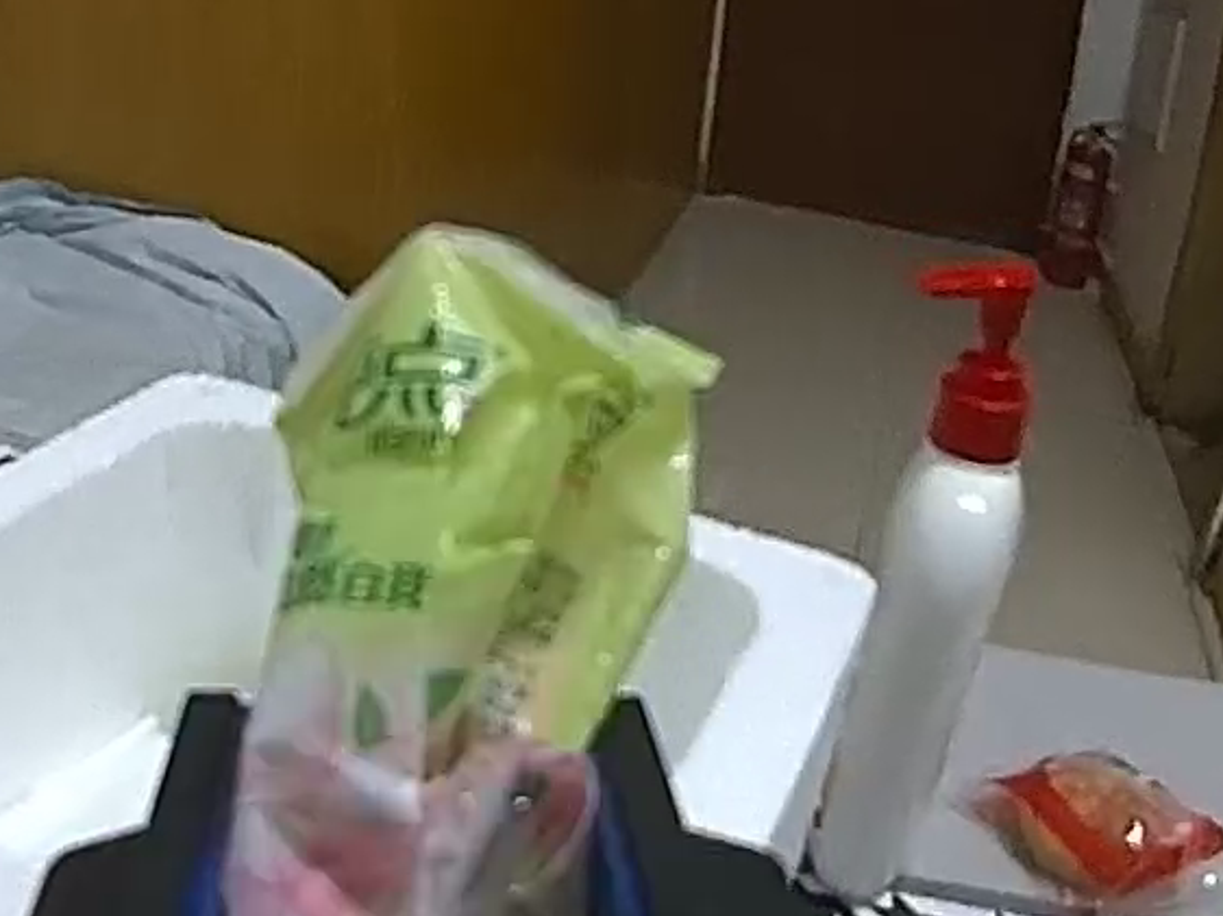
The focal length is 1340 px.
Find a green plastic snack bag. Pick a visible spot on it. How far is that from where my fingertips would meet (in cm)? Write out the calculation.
Where the fingertips would meet: pixel (425, 757), depth ≈ 12.9 cm
Green plastic snack bag: pixel (490, 444), depth ≈ 10.7 cm
Ahead = object depth - fingertip depth = 10.7 - 12.9 = -2.2 cm
Right of the fingertips ≈ 0.5 cm
Down from the fingertips ≈ -3.2 cm
Total distance = √(ahead² + right² + down²) = √((-2.2)² + 0.5² + (-3.2)²) = 3.9 cm
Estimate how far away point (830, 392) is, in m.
2.639
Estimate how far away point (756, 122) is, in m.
3.773
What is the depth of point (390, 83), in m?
1.433
